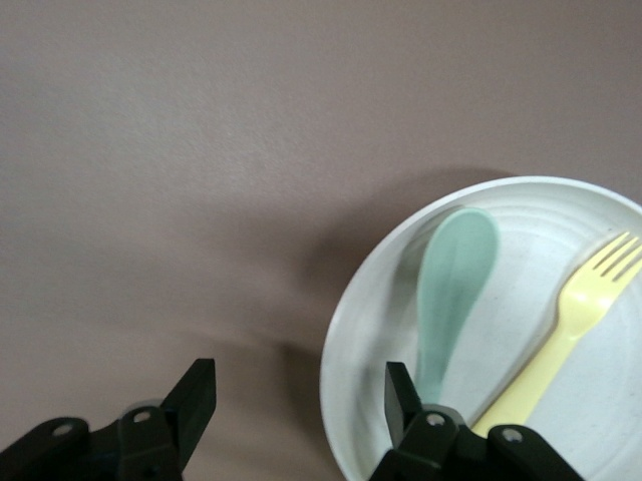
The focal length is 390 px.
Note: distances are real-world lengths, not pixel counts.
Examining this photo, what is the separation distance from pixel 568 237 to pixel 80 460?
23.0cm

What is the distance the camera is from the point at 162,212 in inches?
7.94

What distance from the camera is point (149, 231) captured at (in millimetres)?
202

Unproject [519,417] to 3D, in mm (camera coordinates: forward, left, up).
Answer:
(211, -107, -94)

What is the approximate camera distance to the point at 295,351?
0.213 m

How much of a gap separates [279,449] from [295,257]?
110 mm

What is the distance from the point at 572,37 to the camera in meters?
0.202

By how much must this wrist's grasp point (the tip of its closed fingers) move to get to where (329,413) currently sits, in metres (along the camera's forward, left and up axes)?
(0.031, -0.013, -0.023)

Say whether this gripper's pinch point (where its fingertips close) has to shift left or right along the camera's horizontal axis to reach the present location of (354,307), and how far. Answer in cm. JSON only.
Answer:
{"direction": "right", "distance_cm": 2.6}

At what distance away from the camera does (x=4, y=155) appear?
7.68 inches

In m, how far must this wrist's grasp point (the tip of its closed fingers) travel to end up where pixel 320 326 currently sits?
0.052

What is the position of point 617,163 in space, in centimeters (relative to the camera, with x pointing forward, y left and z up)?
(21.0, -16.0, 4.4)

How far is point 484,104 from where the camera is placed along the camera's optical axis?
20.4cm

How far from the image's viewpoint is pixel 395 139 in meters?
0.203

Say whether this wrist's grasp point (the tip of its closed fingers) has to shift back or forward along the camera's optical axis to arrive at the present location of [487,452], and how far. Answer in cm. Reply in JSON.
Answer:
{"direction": "back", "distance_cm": 6.1}

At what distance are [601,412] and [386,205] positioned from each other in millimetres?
170

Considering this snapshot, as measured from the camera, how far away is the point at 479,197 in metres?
0.193

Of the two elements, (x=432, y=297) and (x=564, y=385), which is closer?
(x=432, y=297)

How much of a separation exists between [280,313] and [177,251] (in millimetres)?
64

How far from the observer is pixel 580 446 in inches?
8.66

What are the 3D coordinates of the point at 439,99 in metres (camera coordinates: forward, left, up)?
(0.202, -0.060, 0.076)

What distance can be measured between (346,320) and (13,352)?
0.584 ft
